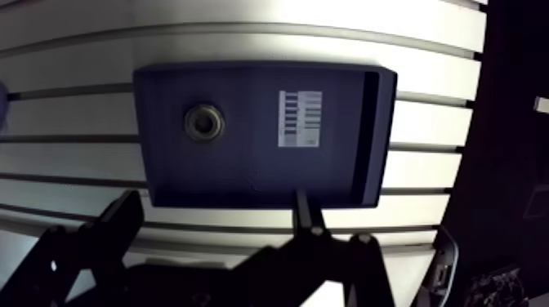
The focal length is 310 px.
the point at [528, 149] distance from viewpoint (mm) = 1345
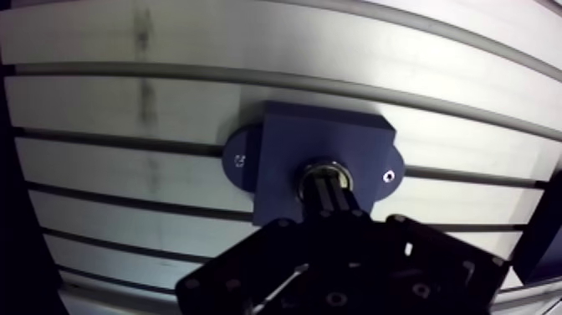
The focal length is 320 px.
the point at [252, 102] distance from viewpoint (mm) = 189
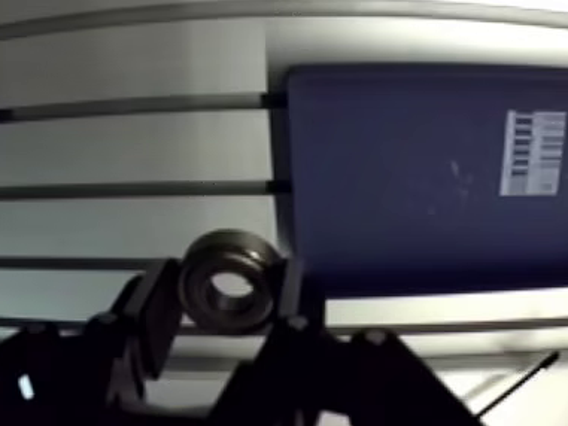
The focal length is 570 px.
the point at [6, 274] distance from viewpoint (mm) = 358
